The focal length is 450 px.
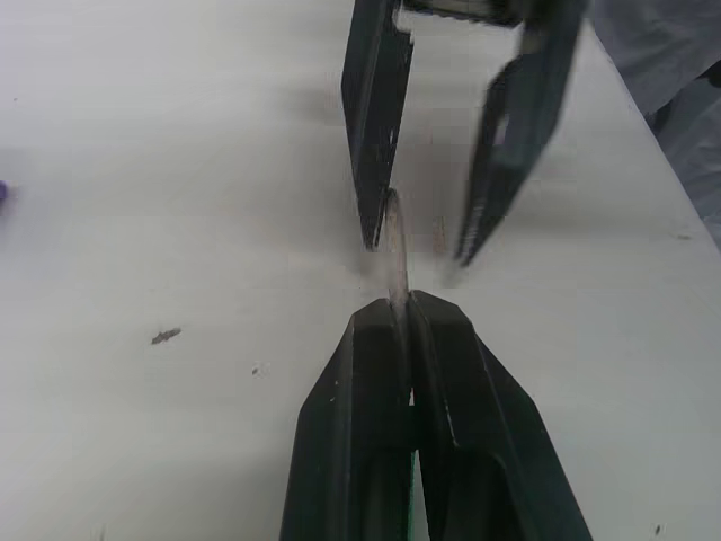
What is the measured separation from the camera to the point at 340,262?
12.7 cm

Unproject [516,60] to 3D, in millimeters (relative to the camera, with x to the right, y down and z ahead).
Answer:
(36, -48, 101)

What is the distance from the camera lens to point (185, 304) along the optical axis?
12.0cm

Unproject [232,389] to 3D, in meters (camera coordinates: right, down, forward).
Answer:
(-0.031, 0.029, 0.107)

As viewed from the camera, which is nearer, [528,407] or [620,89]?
[528,407]

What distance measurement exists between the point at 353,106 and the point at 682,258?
111mm

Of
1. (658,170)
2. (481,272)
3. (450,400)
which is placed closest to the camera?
(450,400)

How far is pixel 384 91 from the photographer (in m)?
0.108

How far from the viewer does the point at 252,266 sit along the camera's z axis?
12.7 centimetres

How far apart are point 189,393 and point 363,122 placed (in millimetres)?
78

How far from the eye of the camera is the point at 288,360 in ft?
0.366

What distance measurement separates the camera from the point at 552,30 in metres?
0.097

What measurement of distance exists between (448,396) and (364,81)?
0.080m

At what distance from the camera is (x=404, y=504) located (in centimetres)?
5.9

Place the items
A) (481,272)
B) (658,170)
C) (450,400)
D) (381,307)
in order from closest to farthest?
(450,400), (381,307), (481,272), (658,170)

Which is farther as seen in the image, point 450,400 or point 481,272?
point 481,272

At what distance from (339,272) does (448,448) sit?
0.073 m

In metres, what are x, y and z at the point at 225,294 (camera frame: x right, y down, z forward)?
(-0.037, 0.007, 0.122)

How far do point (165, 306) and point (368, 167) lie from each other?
66 mm

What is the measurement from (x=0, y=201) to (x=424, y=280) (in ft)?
0.448

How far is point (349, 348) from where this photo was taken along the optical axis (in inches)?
2.92

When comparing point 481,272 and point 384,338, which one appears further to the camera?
point 481,272

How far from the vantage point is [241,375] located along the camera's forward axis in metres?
0.109
